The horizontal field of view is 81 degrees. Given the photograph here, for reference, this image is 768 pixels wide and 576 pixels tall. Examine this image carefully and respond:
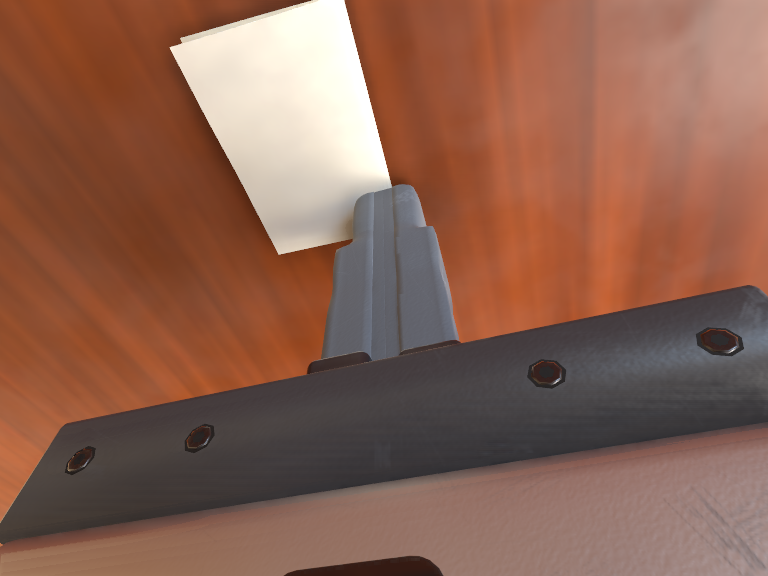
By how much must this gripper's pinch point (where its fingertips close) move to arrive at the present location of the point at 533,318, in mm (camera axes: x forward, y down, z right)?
(32, 37, 58)

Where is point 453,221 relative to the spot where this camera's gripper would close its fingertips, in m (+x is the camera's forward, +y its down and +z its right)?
(0.004, 0.002, 0.021)

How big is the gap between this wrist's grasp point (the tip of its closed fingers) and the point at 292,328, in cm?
6.7

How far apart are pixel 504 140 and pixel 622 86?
0.113 feet

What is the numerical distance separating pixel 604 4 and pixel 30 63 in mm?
154

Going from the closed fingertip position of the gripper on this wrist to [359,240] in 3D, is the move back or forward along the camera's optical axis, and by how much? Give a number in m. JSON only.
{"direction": "back", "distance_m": 0.028}

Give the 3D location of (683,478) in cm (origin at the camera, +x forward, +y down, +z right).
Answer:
(4.4, 1.9, 2.9)

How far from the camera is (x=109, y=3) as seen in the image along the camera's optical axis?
115 mm

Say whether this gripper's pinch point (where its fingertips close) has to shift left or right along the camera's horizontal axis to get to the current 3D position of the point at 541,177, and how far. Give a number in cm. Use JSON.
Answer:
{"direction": "right", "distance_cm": 4.8}

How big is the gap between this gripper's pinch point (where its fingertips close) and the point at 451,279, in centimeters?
3.7

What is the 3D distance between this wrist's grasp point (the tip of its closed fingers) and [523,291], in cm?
6.2

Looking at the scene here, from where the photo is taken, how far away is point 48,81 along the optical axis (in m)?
0.126

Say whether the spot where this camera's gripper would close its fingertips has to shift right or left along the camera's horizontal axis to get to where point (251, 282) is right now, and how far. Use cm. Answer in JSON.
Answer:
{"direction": "left", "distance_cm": 5.3}

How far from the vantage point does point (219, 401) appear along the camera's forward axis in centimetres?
7.2

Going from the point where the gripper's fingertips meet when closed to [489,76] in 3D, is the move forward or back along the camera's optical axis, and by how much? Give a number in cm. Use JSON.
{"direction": "back", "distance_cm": 2.5}

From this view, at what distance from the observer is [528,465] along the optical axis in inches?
1.97

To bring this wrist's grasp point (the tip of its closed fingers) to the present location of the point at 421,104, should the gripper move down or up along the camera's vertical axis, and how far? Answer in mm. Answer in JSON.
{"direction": "up", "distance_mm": 29}

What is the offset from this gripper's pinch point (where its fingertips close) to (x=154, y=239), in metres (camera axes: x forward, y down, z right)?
(0.008, 0.007, -0.083)

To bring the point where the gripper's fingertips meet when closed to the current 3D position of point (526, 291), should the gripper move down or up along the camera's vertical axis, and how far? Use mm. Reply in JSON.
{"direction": "down", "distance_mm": 26}

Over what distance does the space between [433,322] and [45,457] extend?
0.230 ft
